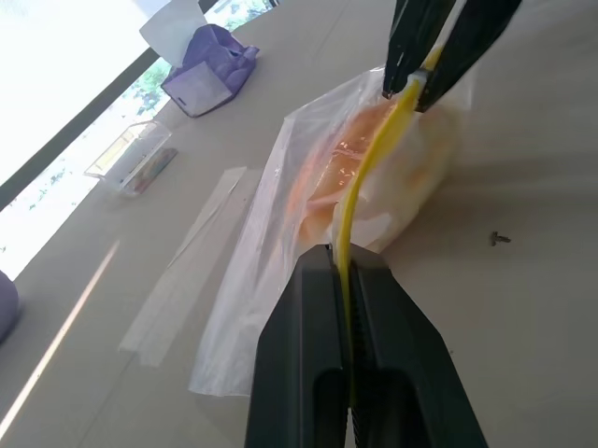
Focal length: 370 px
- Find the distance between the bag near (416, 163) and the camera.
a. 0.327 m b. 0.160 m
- b
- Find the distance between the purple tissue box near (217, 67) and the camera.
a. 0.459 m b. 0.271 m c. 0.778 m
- a
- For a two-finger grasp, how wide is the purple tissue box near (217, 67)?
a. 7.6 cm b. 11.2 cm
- a
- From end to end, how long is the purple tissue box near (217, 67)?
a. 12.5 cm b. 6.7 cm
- a
